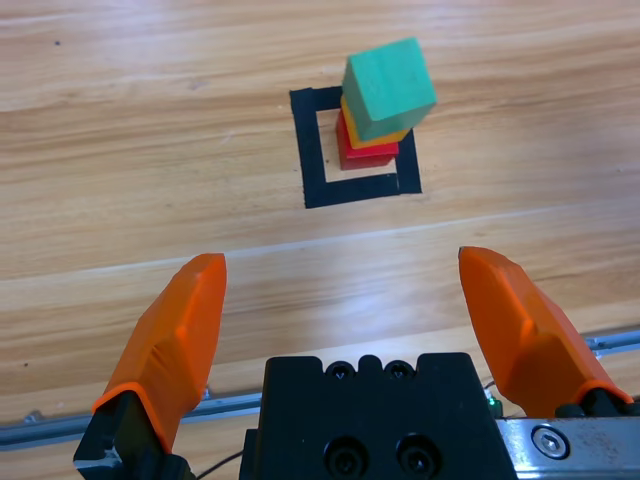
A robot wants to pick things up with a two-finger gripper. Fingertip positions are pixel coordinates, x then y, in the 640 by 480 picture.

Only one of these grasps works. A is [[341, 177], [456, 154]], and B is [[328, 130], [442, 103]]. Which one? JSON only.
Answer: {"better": "B", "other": "misses"}

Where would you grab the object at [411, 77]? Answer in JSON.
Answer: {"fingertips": [[315, 117], [439, 69]]}

